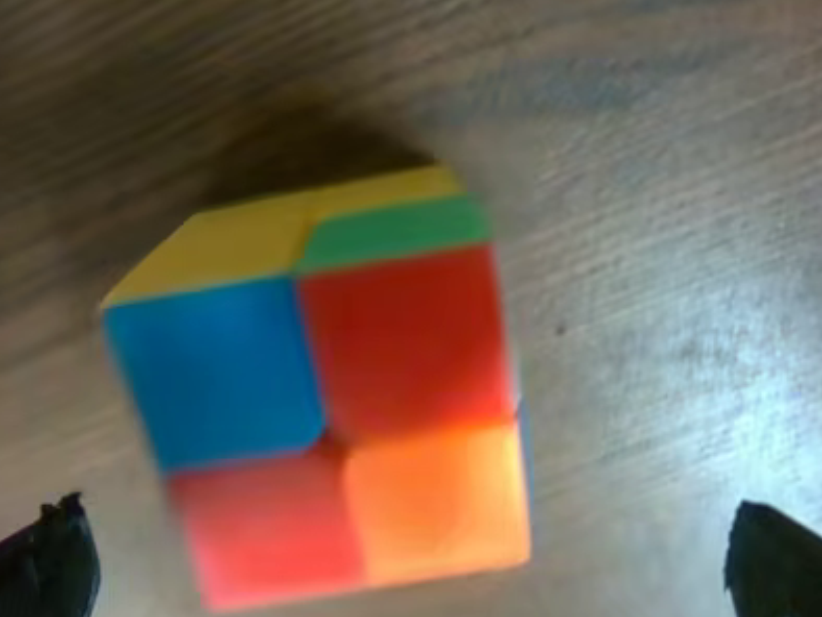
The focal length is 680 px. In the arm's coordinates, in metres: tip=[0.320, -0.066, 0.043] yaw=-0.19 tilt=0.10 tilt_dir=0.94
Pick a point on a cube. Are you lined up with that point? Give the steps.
Cube: pixel (305, 332)
Where the gripper would land: (392, 543)
Error right in the image ≈ -0.011 m
Error up in the image ≈ 0.032 m
Image right, in the arm's axes = (cos(yaw), sin(yaw)) = (cos(-0.19), sin(-0.19)) = (0.982, -0.189)
Image up, in the arm's axes = (-sin(yaw), cos(yaw)) = (0.189, 0.982)
Move = error right × image right + error up × image up = -0.011 × (0.982, -0.189) + 0.032 × (0.189, 0.982) = (-0.005, 0.034) m
New position = tip + move = (0.320, -0.066) + (-0.005, 0.034) = (0.315, -0.032) m
Length of the move = √((-0.005)² + 0.034²) = 0.034 m
Lined up (within 0.02 m)? 0.034 ≥ 0.02, so no
